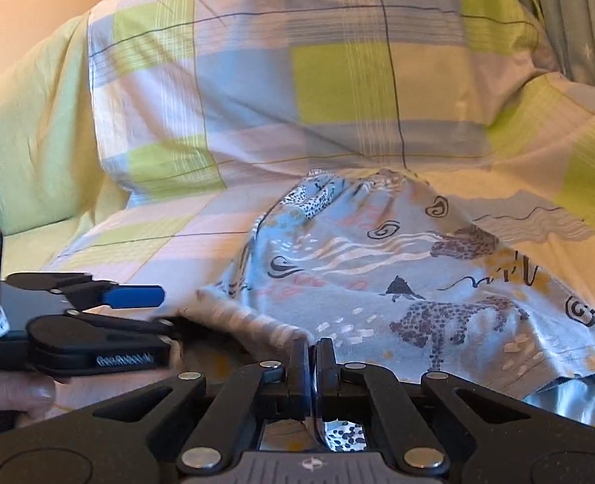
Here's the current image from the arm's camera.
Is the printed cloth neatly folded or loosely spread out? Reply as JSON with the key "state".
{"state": "loosely spread out"}
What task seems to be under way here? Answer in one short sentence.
Grippers seem to be handling a printed garment, perhaps to fold or straighten it.
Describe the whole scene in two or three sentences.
A piece of cloth with dark animal shapes and swirls lies on a surface covered in a checked fabric of green, yellow, white and grey-blue. Black gripper jaws fill the bottom of the view, and another black gripping tool with a blue tip reaches in from the left, with part of a hand below it.
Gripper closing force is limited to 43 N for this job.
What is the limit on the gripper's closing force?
The closing force is limited to 43 N.
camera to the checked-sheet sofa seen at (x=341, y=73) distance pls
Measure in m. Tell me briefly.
The range from the camera to the checked-sheet sofa seen at (x=341, y=73) is 0.586m.
